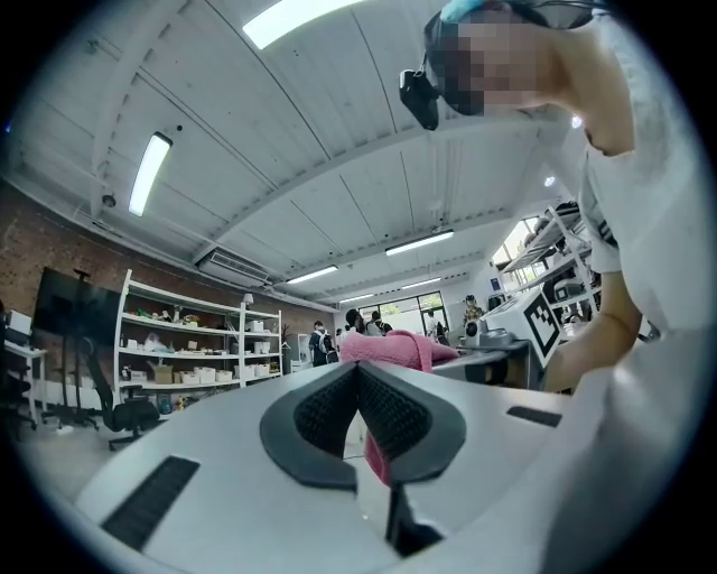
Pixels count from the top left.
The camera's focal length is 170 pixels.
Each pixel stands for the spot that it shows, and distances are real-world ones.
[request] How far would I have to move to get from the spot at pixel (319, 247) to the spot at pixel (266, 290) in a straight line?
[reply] around 2.11 m
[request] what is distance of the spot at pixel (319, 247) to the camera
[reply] around 3.24 m
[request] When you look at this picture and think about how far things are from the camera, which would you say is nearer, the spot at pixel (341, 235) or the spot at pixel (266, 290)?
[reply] the spot at pixel (341, 235)
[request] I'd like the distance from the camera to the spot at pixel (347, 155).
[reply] around 1.51 m
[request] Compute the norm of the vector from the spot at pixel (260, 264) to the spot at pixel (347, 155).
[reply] around 2.60 m
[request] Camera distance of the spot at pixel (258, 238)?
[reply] around 2.63 m
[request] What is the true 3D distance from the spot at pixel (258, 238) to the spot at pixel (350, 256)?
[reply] around 1.83 m
